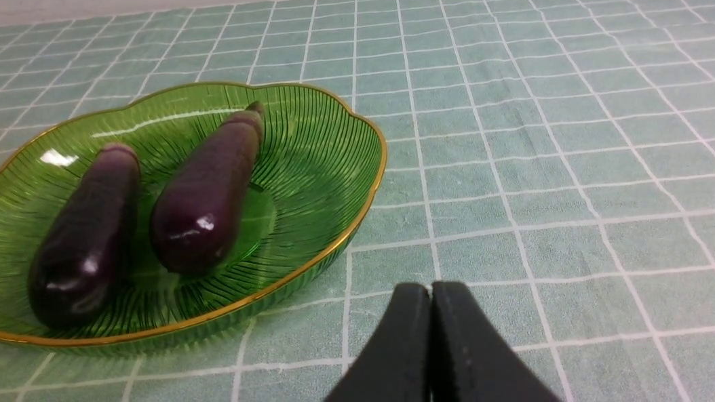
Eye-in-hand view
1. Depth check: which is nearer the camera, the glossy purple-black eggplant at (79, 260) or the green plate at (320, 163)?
glossy purple-black eggplant
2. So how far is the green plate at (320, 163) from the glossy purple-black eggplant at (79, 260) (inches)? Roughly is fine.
6
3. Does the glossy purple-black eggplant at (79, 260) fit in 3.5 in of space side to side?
yes
